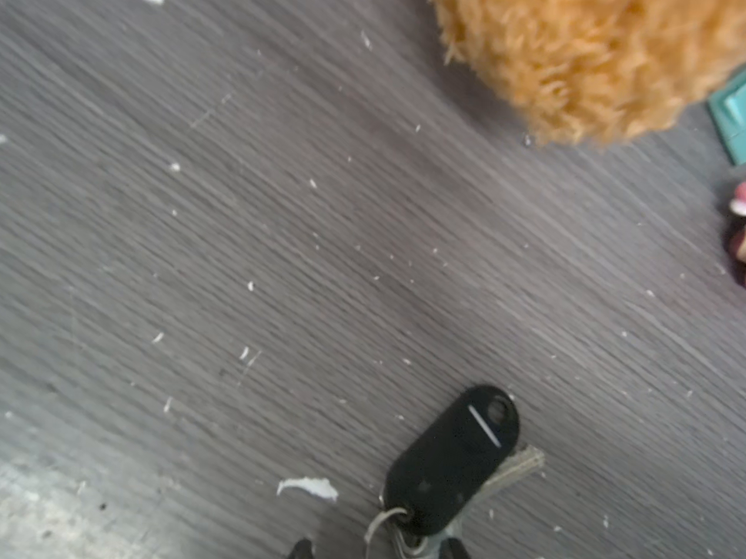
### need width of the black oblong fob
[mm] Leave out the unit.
21

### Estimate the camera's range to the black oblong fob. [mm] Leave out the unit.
112

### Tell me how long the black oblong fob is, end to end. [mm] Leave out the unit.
44

